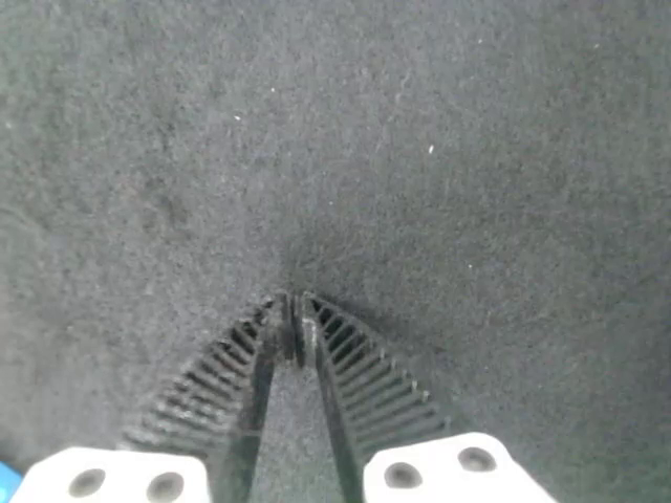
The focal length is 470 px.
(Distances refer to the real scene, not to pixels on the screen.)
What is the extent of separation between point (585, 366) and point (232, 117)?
109 millimetres

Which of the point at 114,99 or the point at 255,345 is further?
the point at 114,99

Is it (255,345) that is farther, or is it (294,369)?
(294,369)

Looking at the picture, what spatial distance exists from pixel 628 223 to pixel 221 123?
103 millimetres

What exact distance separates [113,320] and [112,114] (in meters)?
0.053

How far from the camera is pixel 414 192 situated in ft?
0.390

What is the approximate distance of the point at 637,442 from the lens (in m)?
0.124

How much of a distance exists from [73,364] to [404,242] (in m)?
0.094

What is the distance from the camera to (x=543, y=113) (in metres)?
0.115

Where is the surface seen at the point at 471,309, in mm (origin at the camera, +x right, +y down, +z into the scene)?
(36, 16, 122)

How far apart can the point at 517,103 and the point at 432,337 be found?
0.062 m

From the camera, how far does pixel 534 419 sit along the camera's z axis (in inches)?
4.91

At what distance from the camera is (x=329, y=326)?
0.356 ft

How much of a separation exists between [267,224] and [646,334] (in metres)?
0.099

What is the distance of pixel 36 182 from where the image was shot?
4.84 inches

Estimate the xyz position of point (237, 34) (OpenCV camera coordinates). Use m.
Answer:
(-0.022, -0.051, 0.116)

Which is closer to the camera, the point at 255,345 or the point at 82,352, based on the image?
the point at 255,345

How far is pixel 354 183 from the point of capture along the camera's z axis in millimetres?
119

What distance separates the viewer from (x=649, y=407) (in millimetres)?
122

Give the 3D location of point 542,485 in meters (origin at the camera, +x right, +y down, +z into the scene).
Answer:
(0.057, 0.064, 0.127)

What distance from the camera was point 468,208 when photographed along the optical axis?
0.119 meters
